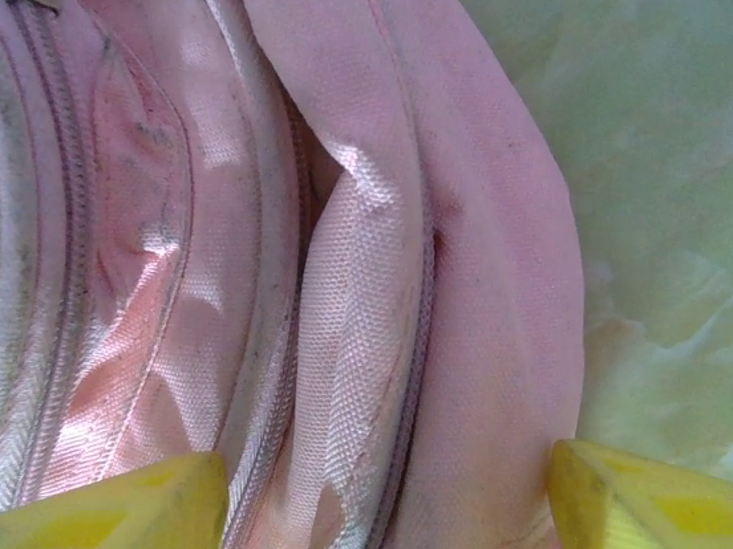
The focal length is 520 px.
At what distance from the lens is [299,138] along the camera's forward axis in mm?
112

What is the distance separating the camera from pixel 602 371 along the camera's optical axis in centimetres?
11.6

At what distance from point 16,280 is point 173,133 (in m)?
0.044

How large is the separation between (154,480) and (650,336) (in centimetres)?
10.1

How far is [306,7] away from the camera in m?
0.096

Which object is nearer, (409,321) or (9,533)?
(9,533)

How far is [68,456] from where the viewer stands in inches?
4.40

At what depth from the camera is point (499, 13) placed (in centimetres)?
12.4

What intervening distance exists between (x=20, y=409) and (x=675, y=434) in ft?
0.446

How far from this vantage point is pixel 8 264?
0.332ft

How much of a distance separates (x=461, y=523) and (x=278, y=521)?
39 mm

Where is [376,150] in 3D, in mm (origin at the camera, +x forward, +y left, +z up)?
(90, -2, 22)

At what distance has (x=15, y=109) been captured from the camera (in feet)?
0.338

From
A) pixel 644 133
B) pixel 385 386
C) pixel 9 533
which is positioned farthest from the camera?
pixel 644 133

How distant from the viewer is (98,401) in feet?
0.371

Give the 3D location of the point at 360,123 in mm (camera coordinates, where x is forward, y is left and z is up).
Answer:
(91, 1, 27)

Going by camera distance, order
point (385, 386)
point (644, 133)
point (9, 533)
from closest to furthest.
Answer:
point (9, 533), point (385, 386), point (644, 133)

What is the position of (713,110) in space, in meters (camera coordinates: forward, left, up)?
(0.102, -0.071, 0.033)

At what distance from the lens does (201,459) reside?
86 mm

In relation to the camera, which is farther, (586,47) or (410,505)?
(586,47)

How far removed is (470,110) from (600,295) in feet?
0.169

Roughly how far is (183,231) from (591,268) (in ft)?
0.300

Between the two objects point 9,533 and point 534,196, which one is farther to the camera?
point 534,196
